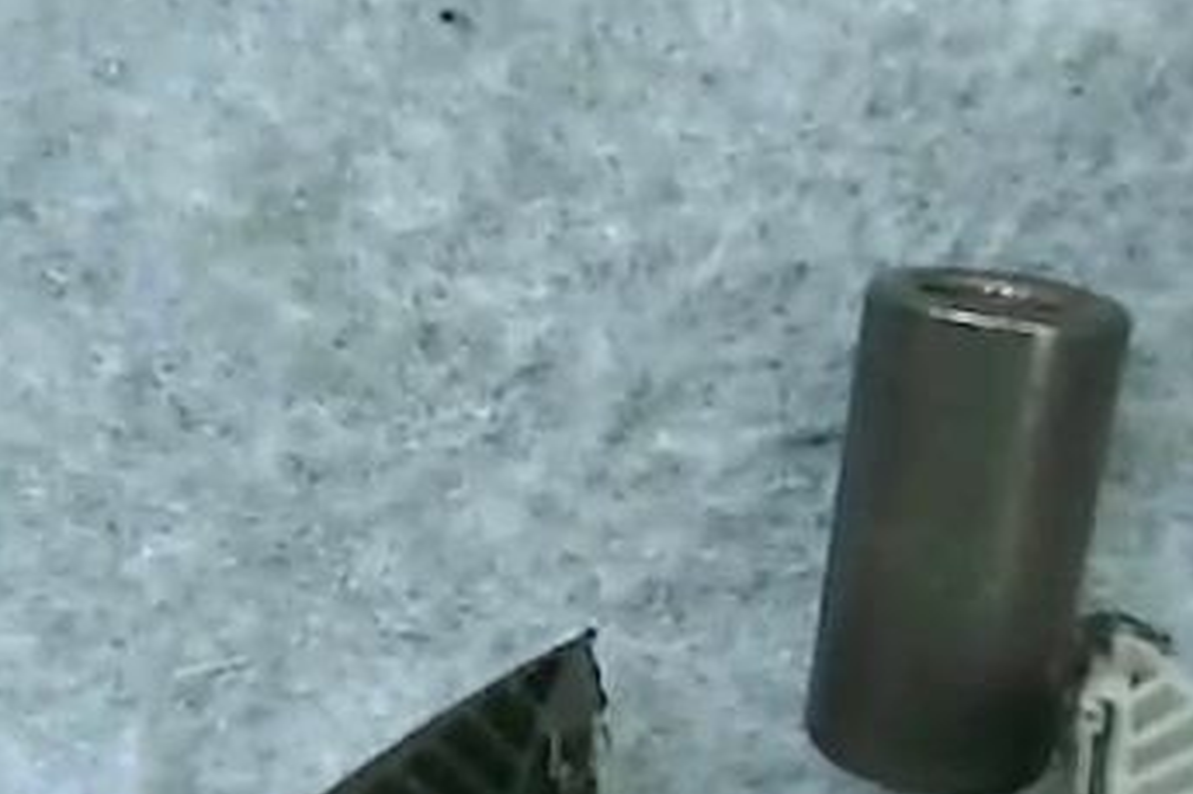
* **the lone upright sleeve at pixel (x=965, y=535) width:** 2.1 cm
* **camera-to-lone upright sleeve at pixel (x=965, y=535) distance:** 12.4 cm
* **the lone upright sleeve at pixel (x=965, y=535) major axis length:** 4.3 cm
